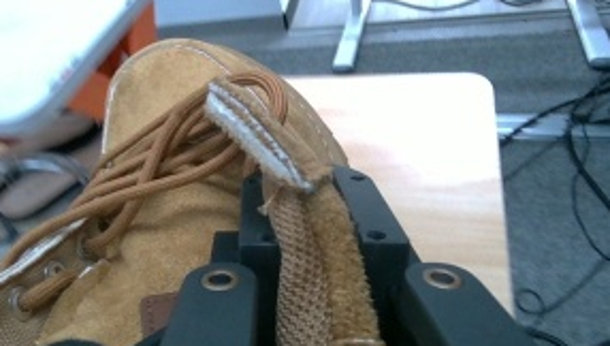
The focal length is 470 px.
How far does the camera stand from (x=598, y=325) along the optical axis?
3.068 feet

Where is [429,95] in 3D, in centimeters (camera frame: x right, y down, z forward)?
(12.5, -7.9, 48.4)

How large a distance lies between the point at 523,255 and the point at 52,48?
1.02 meters

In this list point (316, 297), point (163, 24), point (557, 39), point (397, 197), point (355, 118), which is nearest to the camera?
point (316, 297)

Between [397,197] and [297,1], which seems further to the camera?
[297,1]

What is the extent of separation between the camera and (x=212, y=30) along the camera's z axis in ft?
6.20

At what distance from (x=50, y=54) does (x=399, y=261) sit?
321 mm

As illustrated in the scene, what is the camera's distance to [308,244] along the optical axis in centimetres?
8.4

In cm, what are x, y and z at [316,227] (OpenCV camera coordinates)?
(0.2, 1.0, 8.6)

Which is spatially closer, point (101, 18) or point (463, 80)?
point (101, 18)

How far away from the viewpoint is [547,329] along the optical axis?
94.1 centimetres

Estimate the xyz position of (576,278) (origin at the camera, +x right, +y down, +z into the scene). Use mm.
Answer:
(556, 218, 1002)

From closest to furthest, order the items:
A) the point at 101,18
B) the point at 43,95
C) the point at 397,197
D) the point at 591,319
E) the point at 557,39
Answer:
the point at 43,95, the point at 101,18, the point at 397,197, the point at 591,319, the point at 557,39

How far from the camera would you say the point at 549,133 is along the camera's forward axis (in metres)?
1.27

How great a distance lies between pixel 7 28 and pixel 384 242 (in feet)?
1.33

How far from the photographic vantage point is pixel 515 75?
1452 mm

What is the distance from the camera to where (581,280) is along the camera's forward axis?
998 mm

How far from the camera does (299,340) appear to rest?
2.90 inches

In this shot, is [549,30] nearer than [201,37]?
Yes

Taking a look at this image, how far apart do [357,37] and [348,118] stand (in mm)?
1277

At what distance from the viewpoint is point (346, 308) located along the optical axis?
76 mm

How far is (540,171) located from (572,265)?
0.26m
